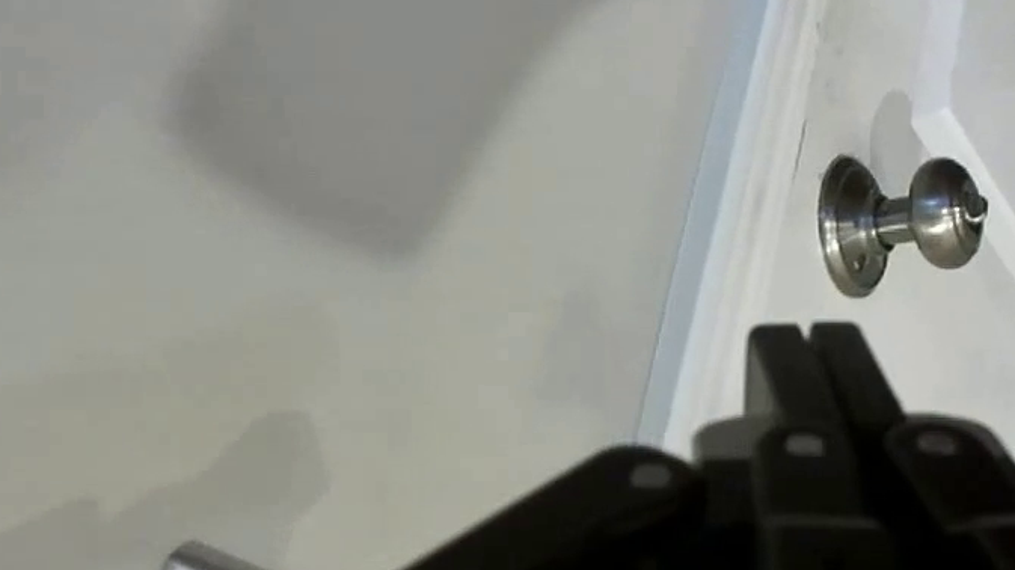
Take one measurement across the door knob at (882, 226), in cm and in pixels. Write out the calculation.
Physical size ~ 7.8 cm
Edge pixels: (818, 226), (984, 226)
Size in pixels = 984 - 818 = 166 px
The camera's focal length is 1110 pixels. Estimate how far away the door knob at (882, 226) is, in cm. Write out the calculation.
Depth = focal length * physical size / size in pixels = 1110 * 7.8 / 166 = 52.2 cm
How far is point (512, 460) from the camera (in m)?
0.336
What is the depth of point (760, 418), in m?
0.147
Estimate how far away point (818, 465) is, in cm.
12.4
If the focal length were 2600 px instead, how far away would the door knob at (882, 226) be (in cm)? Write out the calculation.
Depth = focal length * physical size / size in pixels = 2600 * 7.8 / 166 = 122.2 cm
